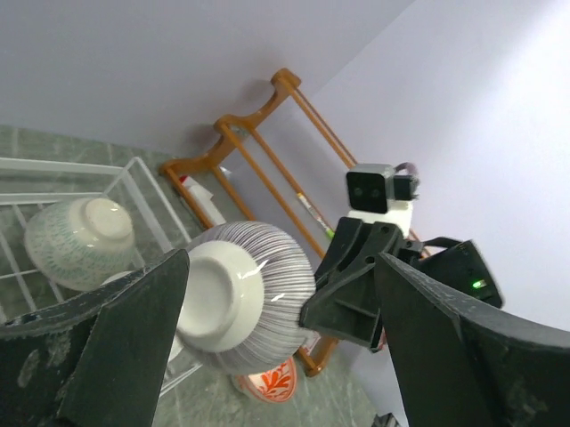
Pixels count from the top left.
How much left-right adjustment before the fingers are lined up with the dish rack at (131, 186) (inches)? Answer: Left: 7.8 in.
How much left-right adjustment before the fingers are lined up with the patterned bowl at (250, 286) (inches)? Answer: Left: 0.8 in.
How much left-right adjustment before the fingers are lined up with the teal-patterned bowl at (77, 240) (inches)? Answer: Left: 8.3 in.
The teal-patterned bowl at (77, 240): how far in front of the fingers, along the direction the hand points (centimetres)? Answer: 12.2 cm.
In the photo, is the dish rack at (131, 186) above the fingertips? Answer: Yes.
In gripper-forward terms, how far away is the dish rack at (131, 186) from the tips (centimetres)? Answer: 22.8 cm.
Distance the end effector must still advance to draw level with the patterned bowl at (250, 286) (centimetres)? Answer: 1.8 cm.
